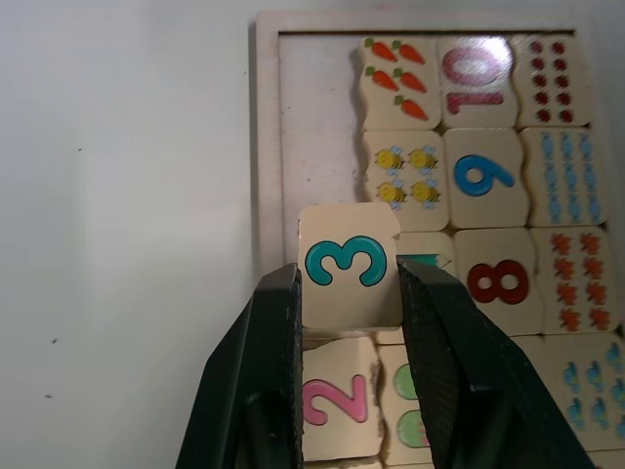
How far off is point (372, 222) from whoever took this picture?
The depth is 10.4 cm.
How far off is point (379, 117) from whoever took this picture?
The depth is 13.6 cm.
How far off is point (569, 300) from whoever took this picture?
The depth is 12.9 cm.
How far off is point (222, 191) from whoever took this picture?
The depth is 13.1 cm.
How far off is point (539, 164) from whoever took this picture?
The depth is 13.7 cm.
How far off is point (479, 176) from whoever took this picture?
The depth is 13.5 cm.
